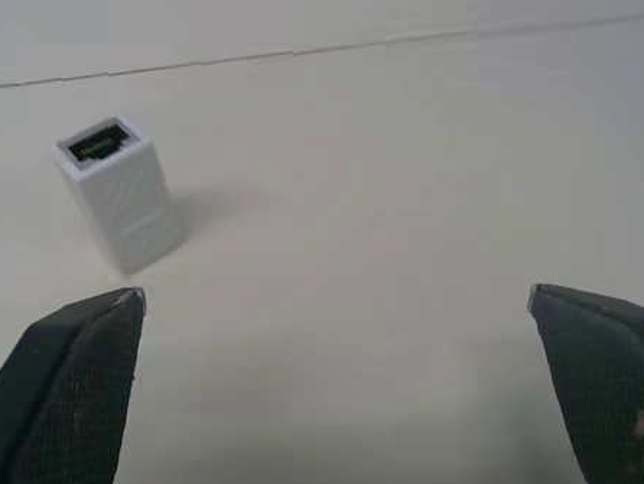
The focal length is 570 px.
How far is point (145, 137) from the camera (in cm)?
14.1
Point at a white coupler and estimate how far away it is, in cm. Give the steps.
Pixel: (122, 194)
Edge pixels: (90, 127), (163, 255)
Size in pixels = √((163 - 90)² + (255 - 127)²) = 147 px
True size ≈ 3.9 cm
Depth = focal length · true size / size in pixels = 570 · 3.9 / 147 = 15.1 cm
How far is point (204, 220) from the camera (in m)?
0.169
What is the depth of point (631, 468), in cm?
7.1
